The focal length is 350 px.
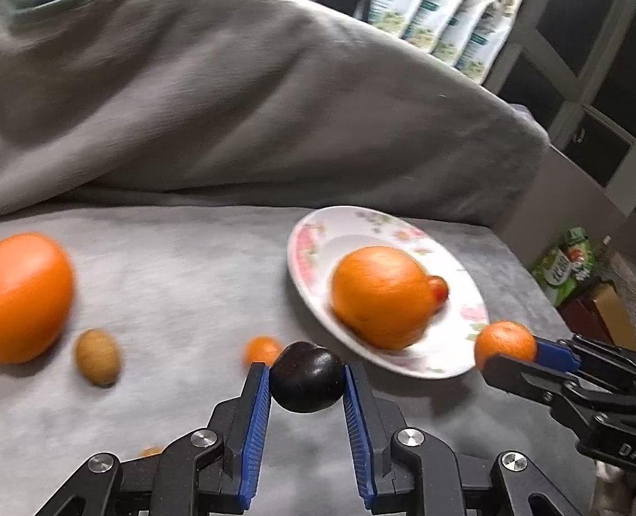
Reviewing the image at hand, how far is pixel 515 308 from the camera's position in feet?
1.197

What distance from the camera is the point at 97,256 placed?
0.691 feet

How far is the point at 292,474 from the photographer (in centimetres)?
15.5

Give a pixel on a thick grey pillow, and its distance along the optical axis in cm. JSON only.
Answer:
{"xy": [179, 97], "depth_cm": 21.8}

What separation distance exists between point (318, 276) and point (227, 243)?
0.256 ft

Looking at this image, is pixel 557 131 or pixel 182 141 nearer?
pixel 182 141

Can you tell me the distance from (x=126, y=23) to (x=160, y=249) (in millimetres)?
173

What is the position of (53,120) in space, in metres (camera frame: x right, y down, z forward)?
(-0.197, -0.109, 0.189)

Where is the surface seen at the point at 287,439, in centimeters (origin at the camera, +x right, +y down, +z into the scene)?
(-1.6, 9.9, 17.0)

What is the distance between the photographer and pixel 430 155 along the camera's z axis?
1.236 feet

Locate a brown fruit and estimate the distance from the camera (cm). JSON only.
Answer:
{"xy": [98, 359], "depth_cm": 14.4}

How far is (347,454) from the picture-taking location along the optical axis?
0.570 ft

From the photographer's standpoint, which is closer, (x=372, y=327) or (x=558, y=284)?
(x=372, y=327)

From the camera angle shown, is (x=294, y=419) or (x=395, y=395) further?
(x=395, y=395)

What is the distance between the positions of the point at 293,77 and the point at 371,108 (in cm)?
8.7

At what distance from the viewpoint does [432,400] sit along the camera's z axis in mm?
224

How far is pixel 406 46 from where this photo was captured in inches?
10.92

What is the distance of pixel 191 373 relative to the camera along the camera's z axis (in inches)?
7.03

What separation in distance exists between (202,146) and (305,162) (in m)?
0.095

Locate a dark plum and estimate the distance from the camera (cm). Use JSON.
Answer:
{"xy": [307, 376], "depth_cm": 10.9}
